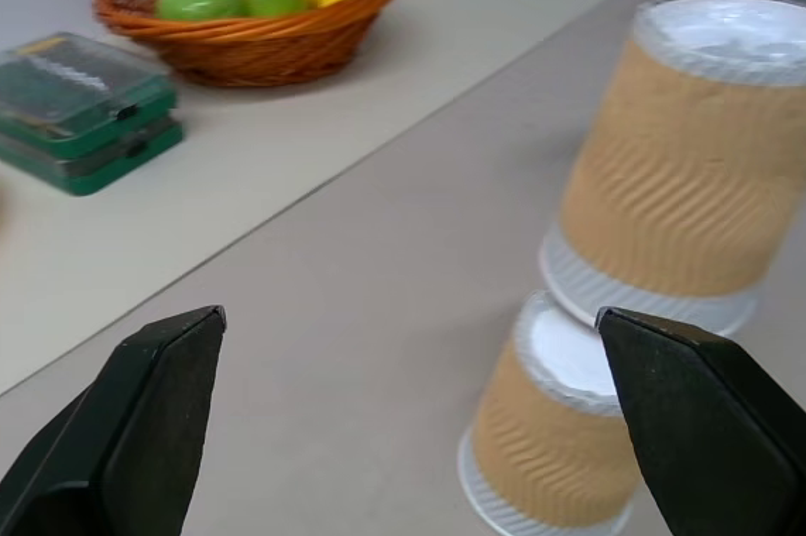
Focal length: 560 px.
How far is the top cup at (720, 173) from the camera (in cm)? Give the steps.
True size ≈ 5.5 cm
Endpoints: (595, 122), (798, 206)
Size in the image = √((798 − 595)² + (206 − 122)²) = 220 px
Depth = focal length × true size ÷ size in the image = 560 × 5.5 ÷ 220 = 14.0 cm
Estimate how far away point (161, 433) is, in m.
0.073
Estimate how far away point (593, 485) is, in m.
0.181
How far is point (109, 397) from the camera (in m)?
0.068
